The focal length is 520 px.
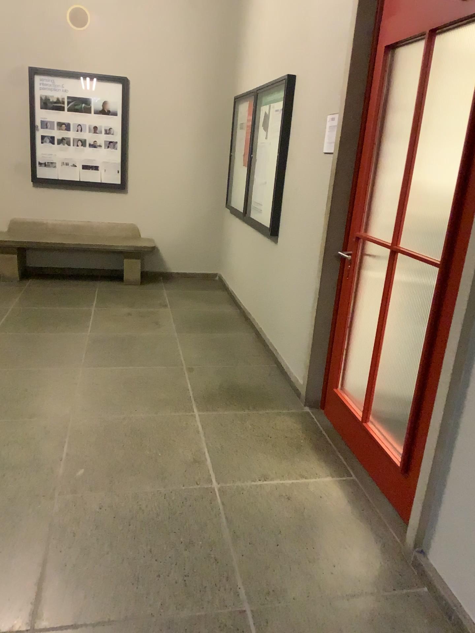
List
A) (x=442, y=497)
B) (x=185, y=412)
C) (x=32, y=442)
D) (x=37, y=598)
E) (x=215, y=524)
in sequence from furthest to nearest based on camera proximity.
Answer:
1. (x=185, y=412)
2. (x=32, y=442)
3. (x=215, y=524)
4. (x=442, y=497)
5. (x=37, y=598)

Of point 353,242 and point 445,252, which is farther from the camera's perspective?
point 353,242

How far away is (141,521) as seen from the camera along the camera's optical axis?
6.95 ft

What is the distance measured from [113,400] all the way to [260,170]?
2.41m

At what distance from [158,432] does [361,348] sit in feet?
3.95

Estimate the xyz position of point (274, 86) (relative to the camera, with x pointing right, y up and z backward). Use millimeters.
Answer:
(292, 1712, -4004)

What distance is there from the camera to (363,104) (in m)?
2.68

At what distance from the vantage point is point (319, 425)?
9.87 ft

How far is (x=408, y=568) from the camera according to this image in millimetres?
1987

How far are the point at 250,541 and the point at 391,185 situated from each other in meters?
1.76

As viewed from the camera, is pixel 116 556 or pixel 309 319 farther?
pixel 309 319

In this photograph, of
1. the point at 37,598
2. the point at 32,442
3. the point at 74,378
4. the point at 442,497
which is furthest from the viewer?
the point at 74,378

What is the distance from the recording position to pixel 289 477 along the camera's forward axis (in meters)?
2.49

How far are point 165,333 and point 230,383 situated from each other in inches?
39.3

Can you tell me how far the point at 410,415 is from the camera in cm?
213

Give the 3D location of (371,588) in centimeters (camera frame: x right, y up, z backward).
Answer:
(48, -101, -188)

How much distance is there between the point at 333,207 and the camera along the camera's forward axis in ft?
9.53

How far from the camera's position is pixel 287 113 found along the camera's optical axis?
12.4 feet

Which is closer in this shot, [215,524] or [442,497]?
[442,497]

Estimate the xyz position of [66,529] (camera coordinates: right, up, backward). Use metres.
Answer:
(-0.66, -0.86, -2.04)

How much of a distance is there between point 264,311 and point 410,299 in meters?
2.00

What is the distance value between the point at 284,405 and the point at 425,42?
2.06 metres

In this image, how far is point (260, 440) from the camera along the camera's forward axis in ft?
9.19
